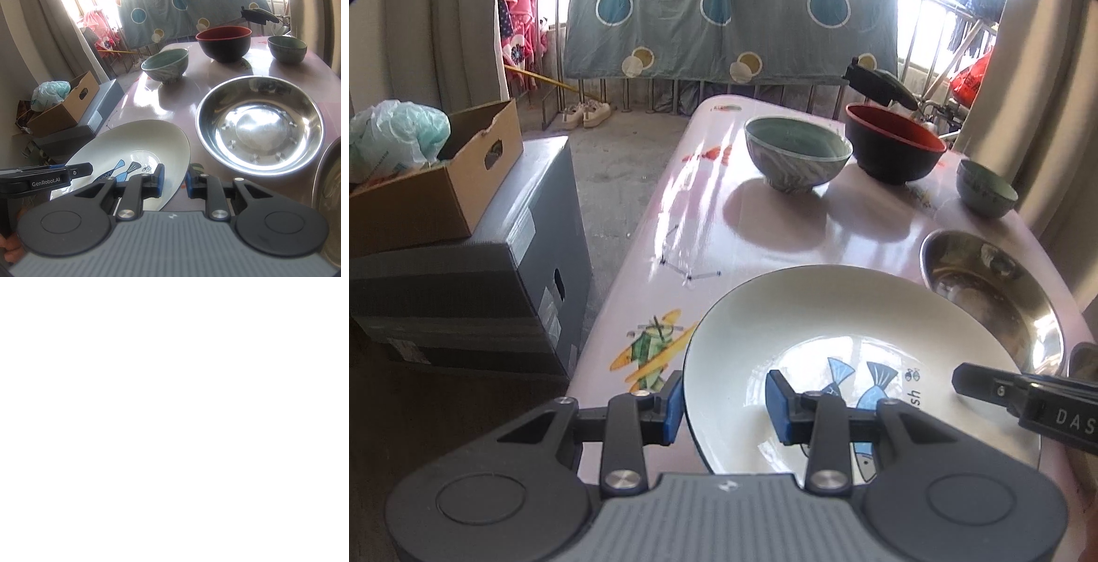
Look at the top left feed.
How far does the point at [227, 64] lie from the point of view of this shot in cm? Digits only.
40.0
the camera and the white plate at [132, 138] more than 10 cm apart?
Yes.
Depth of the steel bowl at [260, 126] from the viewer in cm? Digits only.
22.3
Determine the distance from the point at [111, 32] to the point at [60, 183]. Give it in cm. Digits only.
266.5
If you measured straight from the small green bowl at [287, 49] to the white plate at [132, 138] with a ruler, what would you get in cm? Digits only.
41.1
